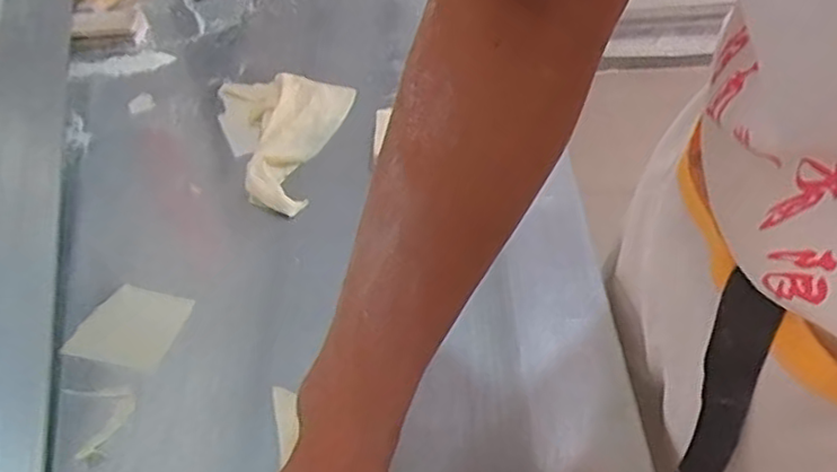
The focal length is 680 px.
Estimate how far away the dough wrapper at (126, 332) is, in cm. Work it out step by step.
Edge pixels: (60, 351), (194, 300)
True size ≈ 12.3 cm
Size in pixels = √((194 − 60)² + (351 − 300)²) = 143 px
Distance from the camera = focal length × true size / size in pixels = 680 × 12.3 / 143 = 58.5 cm
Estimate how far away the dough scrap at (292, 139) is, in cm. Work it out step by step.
Edge pixels: (287, 72), (287, 216)
True size ≈ 15.8 cm
Size in pixels = 216 − 72 = 144 px
Distance from the camera = focal length × true size / size in pixels = 680 × 15.8 / 144 = 74.6 cm
